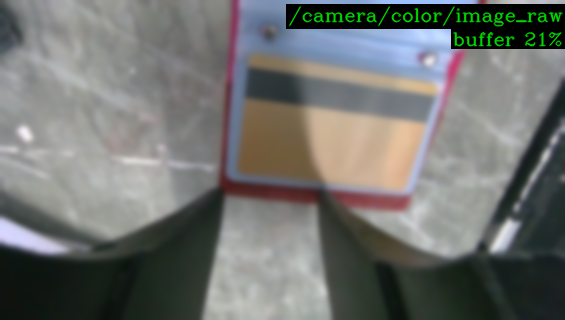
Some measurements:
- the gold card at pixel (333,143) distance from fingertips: 4 cm
